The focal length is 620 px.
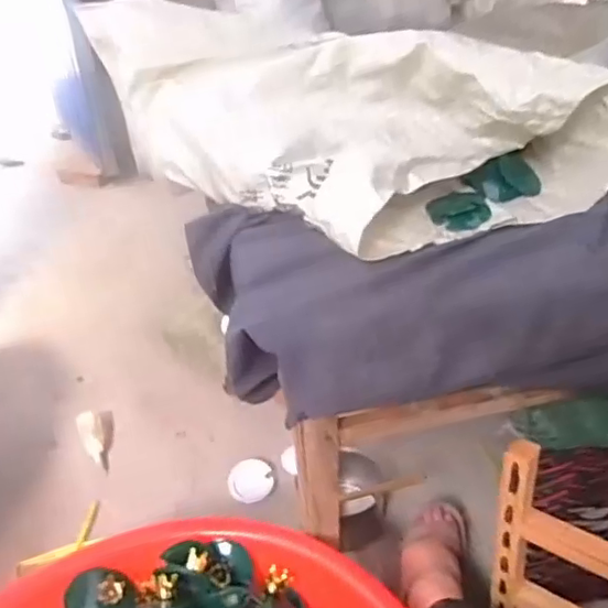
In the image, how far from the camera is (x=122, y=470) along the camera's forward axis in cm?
113.8

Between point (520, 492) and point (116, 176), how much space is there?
2.090 m

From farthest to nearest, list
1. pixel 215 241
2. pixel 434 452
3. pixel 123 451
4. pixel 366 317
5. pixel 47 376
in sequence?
pixel 47 376 > pixel 123 451 > pixel 434 452 > pixel 215 241 > pixel 366 317

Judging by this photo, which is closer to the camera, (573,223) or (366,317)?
(366,317)

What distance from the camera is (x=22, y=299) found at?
164.5 cm

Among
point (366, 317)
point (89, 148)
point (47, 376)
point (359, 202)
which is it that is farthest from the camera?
point (89, 148)

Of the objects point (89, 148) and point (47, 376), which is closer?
point (47, 376)

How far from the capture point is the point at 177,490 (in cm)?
107.2

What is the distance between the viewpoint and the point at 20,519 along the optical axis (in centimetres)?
119.7

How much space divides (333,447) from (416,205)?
340 mm

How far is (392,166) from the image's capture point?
0.746m

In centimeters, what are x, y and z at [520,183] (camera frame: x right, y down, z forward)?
(30.8, -17.2, 88.6)

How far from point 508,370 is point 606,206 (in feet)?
0.905

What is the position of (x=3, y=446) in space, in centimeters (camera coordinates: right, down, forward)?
(-61.7, 29.3, 127.8)

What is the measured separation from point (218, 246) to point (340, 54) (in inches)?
13.27

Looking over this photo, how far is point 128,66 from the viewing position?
1.217 metres

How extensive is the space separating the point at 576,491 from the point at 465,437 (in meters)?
0.281

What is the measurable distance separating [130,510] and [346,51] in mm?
814

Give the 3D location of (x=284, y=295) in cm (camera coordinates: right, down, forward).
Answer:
(-2.1, -0.9, 67.7)

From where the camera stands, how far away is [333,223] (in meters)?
0.710

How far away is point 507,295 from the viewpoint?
66.1cm

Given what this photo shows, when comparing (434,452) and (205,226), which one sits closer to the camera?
(205,226)

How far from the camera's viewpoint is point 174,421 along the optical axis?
4.015ft
